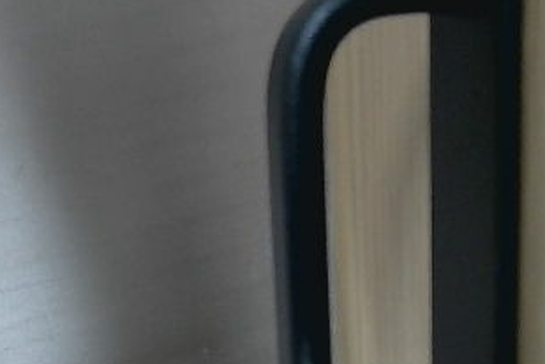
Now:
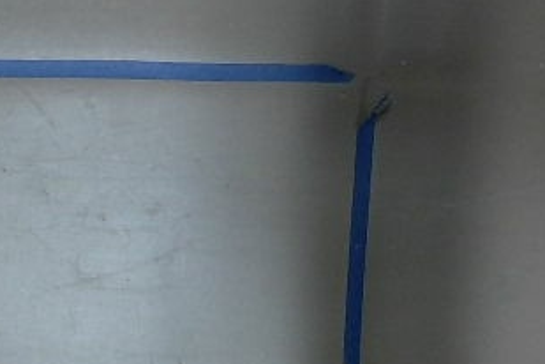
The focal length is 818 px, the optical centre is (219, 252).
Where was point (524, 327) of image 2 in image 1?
out of view
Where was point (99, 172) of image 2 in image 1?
out of view
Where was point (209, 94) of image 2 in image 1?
out of view
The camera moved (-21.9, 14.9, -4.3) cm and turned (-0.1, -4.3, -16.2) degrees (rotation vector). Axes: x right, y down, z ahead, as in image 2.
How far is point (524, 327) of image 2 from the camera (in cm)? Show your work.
In image 1: out of view, so can't triangulate
Depth ≈ 49.8 cm
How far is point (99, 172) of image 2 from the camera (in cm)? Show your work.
In image 1: out of view, so can't triangulate
Depth ≈ 47.8 cm
